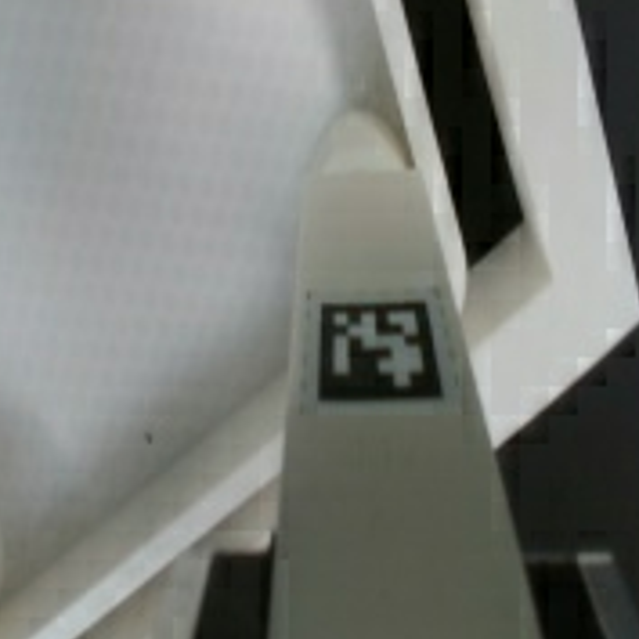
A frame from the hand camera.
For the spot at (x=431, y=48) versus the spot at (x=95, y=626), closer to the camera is the spot at (x=431, y=48).
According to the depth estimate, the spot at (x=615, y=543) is 212 mm from the camera.
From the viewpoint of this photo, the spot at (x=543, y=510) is 210 mm away.
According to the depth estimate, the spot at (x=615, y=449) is 204 mm from the camera.
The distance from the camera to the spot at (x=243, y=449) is 184 mm.
